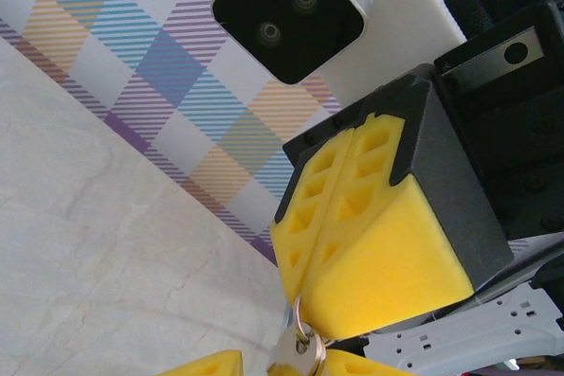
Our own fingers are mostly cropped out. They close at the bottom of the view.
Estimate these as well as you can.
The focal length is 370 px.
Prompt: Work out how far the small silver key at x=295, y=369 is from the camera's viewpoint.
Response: 8.3cm

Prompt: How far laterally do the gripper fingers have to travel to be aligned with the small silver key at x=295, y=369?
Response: Right by 0.3cm

